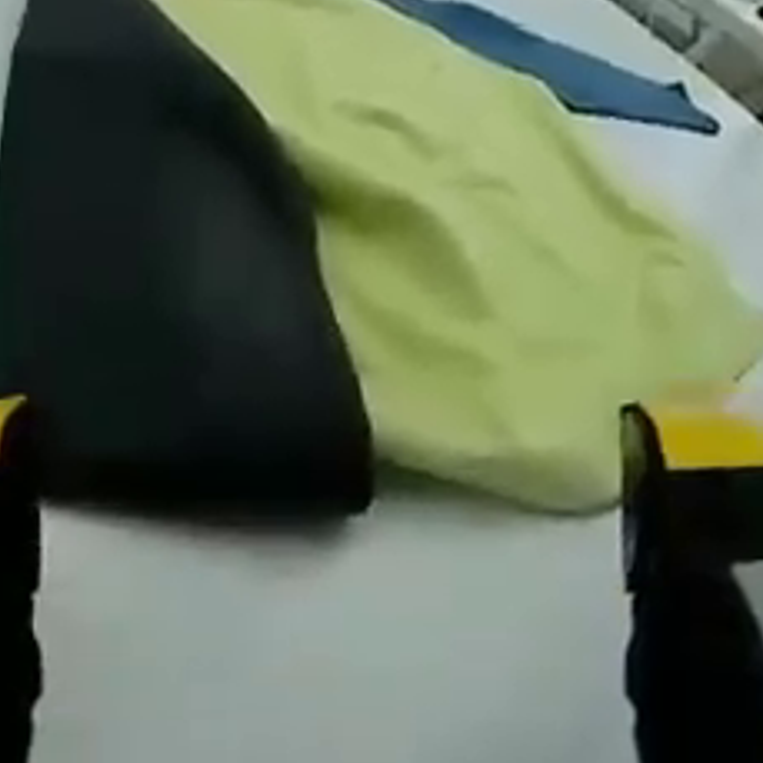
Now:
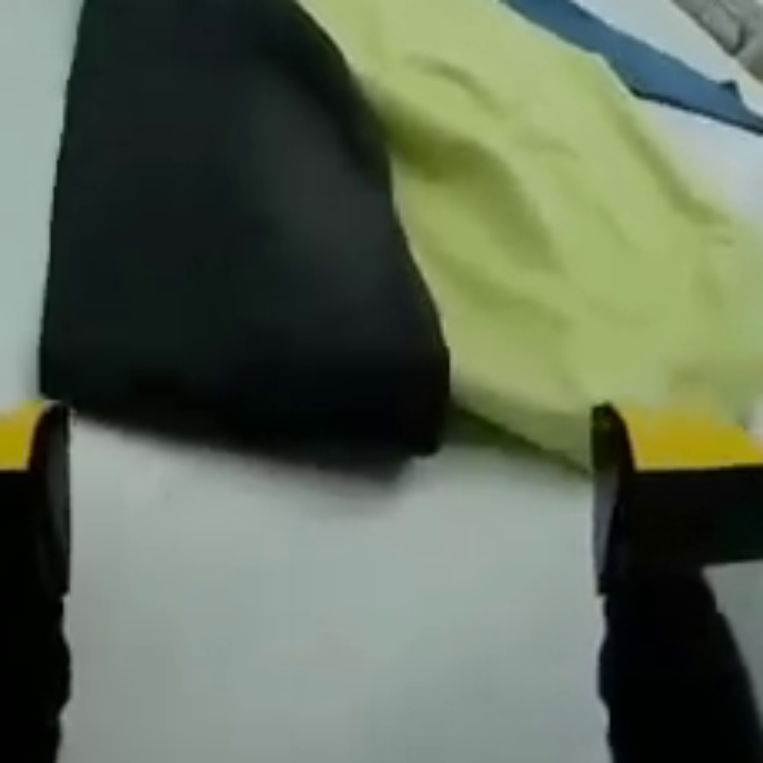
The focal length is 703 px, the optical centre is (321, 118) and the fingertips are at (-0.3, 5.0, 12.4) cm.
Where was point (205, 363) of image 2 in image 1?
[132, 440]
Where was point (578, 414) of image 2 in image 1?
[515, 455]
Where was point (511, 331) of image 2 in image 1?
[439, 383]
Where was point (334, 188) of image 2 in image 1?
[257, 253]
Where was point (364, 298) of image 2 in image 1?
[287, 363]
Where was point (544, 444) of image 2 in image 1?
[488, 486]
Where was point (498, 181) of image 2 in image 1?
[428, 228]
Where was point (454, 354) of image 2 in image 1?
[375, 418]
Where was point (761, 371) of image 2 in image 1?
[712, 387]
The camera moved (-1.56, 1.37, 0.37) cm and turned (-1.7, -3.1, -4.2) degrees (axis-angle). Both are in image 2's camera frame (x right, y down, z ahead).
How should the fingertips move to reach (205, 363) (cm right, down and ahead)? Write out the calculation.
Match in image 1: (132, 440)
Lens distortion: too large to triangulate
Depth ≈ 15.2 cm
Right of the camera ≈ -2.7 cm
Down from the camera ≈ 5.6 cm
From the fingertips = (right, down, depth) - fingertips = (-2.7, 5.6, 15.2) - (-0.3, 5.0, 12.4) = (-2.4, 0.6, 2.8) cm
Would closing now pinch that exact spot? no
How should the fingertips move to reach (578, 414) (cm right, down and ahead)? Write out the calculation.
Match in image 1: (515, 455)
Lens distortion: too large to triangulate
Depth ≈ 18.2 cm
Right of the camera ≈ 7.5 cm
Down from the camera ≈ 8.6 cm
From the fingertips = (right, down, depth) - fingertips = (7.5, 8.6, 18.2) - (-0.3, 5.0, 12.4) = (7.8, 3.6, 5.8) cm
Would closing now pinch that exact spot? no
